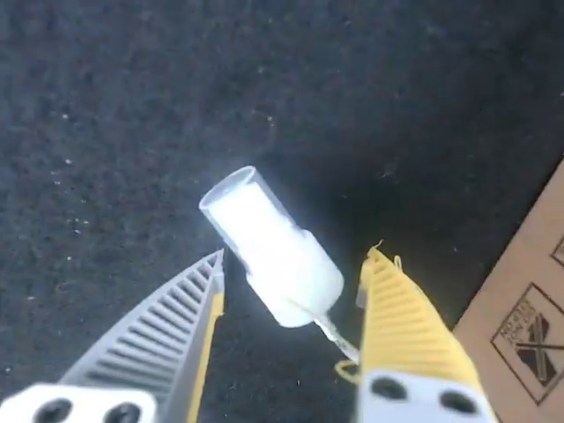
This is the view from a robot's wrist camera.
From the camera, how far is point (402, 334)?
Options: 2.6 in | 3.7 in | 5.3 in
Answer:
3.7 in
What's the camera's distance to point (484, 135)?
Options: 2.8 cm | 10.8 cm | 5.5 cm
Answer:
10.8 cm
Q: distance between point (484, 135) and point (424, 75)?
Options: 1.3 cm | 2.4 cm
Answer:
2.4 cm
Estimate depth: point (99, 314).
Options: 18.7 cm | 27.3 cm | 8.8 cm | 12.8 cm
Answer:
12.8 cm
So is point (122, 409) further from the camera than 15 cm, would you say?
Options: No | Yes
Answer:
No
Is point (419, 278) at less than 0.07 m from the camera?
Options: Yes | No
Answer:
No
